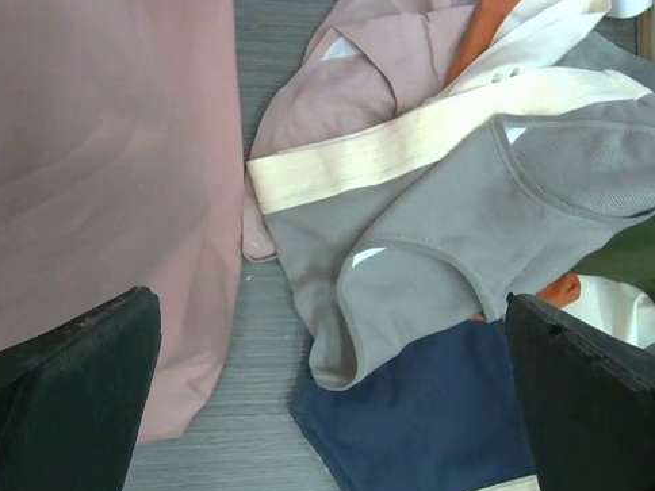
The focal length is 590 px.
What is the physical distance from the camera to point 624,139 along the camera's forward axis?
341 mm

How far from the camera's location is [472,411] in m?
0.376

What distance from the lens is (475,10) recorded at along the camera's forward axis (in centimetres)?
39.2

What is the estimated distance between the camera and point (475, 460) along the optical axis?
0.373 metres

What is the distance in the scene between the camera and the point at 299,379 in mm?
381

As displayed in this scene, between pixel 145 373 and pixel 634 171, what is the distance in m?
0.304

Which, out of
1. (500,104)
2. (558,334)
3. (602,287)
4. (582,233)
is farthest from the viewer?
(602,287)

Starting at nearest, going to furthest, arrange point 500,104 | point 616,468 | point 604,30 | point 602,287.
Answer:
point 616,468, point 500,104, point 602,287, point 604,30

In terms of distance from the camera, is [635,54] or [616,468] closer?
[616,468]

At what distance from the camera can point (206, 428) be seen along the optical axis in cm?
37.1

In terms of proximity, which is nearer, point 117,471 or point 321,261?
point 117,471

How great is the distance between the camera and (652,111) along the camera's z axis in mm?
366

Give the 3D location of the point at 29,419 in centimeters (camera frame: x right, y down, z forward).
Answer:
(-4.4, 2.6, 8.7)

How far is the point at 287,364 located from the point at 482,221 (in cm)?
15.3

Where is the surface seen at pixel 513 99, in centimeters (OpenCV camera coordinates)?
(11.7, -9.2, 36.2)

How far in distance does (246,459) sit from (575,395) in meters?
0.304

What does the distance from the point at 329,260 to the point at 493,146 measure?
123 mm

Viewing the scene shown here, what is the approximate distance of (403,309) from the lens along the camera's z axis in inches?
14.33

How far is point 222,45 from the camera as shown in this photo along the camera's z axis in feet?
1.159

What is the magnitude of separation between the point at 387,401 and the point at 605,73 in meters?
0.268

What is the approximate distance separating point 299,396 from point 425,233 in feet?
0.424

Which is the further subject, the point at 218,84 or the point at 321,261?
the point at 321,261

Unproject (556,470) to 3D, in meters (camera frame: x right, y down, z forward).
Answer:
(0.044, 0.043, 0.113)
